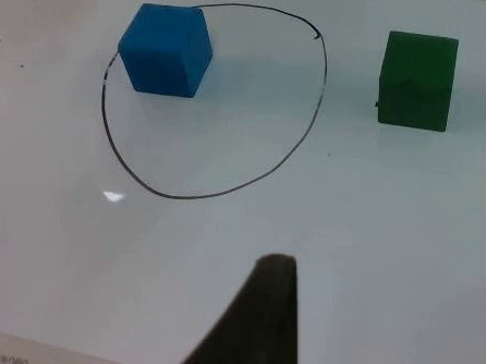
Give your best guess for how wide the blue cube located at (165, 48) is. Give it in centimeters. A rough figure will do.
I'd put it at 7 centimeters.
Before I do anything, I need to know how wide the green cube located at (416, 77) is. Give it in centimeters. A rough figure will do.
Close to 5 centimeters.
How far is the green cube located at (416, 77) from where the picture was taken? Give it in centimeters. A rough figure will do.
Depth: 45 centimeters.
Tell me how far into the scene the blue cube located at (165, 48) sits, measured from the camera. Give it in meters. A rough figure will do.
Looks like 0.47 meters.
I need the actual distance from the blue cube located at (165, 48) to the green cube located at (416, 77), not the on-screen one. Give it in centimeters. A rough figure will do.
18 centimeters
